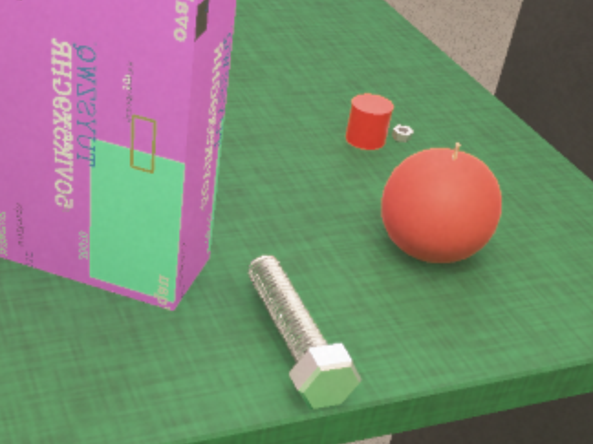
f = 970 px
Operator: I'd like to know the distance between pixel (229, 110) and the cylinder located at (368, 121).
Robot: 11.1 cm.
Operator: Estimate the camera's range to the box located at (72, 53).
Robot: 48.2 cm.
Operator: Does pixel (229, 110) appear closer to the camera than pixel (52, 183) in this picture?
Robot: No.
Operator: Report the point-to-point distance between pixel (242, 103) and pixel (182, 260).
Robot: 26.0 cm.
